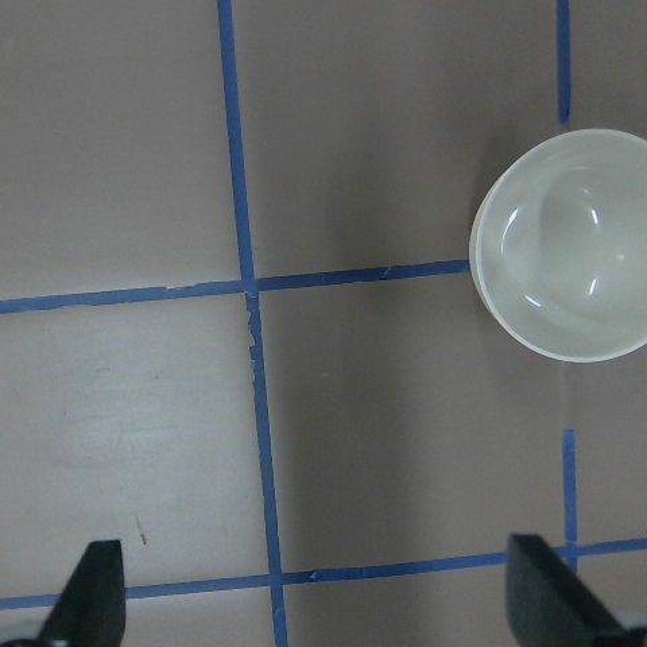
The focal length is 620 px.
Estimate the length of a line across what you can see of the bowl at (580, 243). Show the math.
True span ≈ 14.9 cm
Opposite edges: (579, 131), (579, 361)
Span in pixels = 361 − 131 = 230 px
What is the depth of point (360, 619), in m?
0.512
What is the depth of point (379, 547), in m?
0.504
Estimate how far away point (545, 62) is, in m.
0.455
